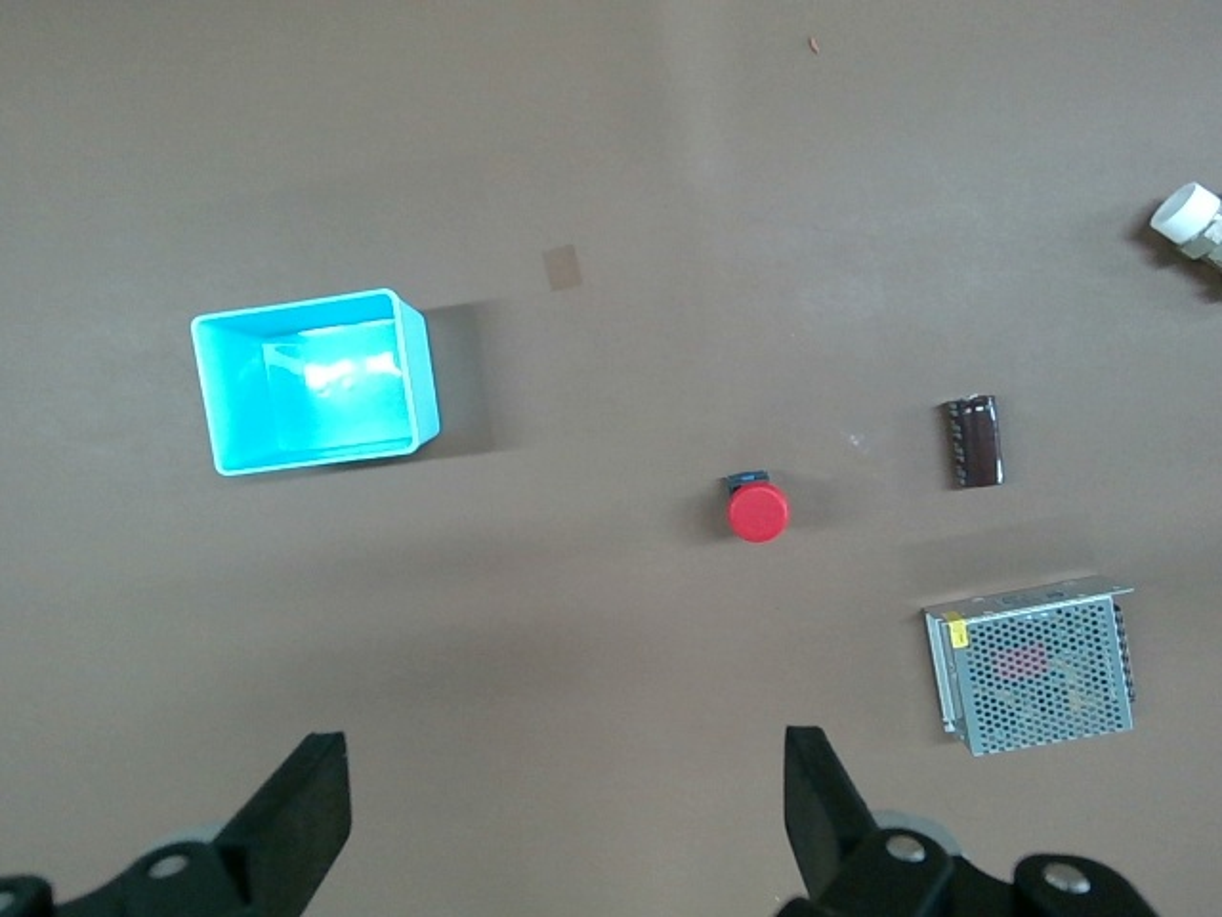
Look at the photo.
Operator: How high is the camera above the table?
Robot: The camera is at 0.545 m.
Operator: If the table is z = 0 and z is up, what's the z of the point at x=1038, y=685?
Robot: Its height is 0.033 m.
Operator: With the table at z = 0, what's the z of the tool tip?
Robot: I'd estimate 0.389 m.
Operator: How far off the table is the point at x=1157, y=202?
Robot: Its height is 0.000 m.
